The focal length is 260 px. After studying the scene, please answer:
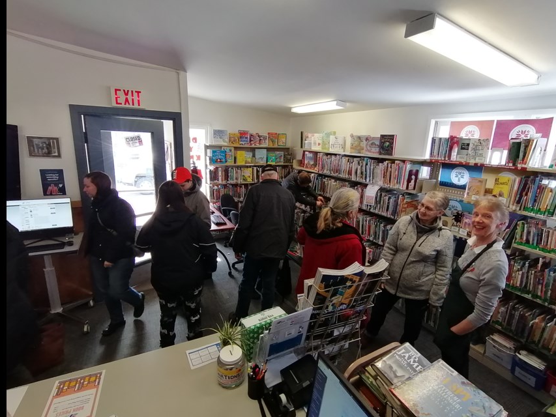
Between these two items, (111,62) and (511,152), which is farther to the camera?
(111,62)

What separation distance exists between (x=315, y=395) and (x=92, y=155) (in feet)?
10.2

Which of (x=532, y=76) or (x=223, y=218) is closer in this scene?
(x=532, y=76)

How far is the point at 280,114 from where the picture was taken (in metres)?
5.99

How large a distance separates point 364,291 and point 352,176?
2.78m

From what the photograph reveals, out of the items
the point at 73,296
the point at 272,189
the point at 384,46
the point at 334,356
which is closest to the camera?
the point at 334,356

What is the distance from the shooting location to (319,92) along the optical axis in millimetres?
3427

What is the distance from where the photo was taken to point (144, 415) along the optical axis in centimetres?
99

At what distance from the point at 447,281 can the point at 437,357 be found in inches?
36.6

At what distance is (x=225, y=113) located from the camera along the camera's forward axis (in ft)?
17.9

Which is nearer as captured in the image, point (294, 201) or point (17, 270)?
point (17, 270)

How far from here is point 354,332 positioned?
1.23 m

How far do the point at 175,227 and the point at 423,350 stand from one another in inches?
98.2

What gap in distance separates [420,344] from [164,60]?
3.82 meters

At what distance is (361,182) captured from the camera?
368cm

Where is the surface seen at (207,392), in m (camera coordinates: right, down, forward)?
(-0.29, 0.76, 1.07)

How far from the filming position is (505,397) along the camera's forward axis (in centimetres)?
200

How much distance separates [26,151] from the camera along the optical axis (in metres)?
2.48

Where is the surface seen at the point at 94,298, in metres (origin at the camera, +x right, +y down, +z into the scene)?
(-2.08, 1.03, 2.99)

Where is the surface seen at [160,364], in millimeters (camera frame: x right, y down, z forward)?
(-537, 713, 1192)

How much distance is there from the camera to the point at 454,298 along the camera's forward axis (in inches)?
64.7

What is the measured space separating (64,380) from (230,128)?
5.09m

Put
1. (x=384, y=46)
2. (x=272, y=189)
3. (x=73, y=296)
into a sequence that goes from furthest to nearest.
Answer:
(x=73, y=296), (x=272, y=189), (x=384, y=46)
